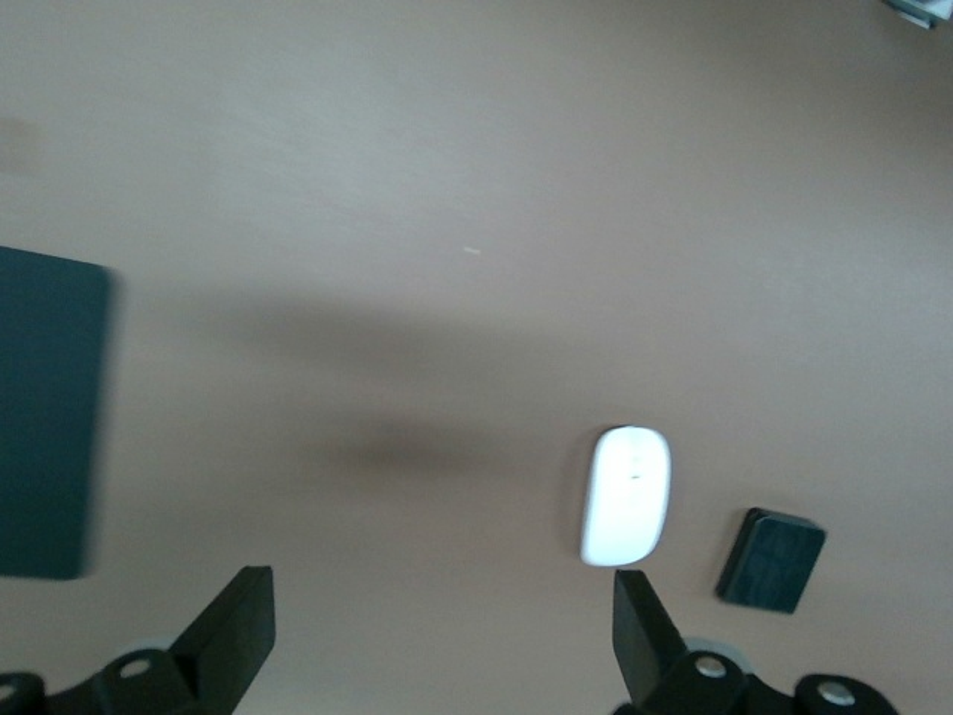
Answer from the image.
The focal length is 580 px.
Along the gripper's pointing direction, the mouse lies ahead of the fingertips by 0.260 meters.
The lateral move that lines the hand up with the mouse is 0.117 meters right.
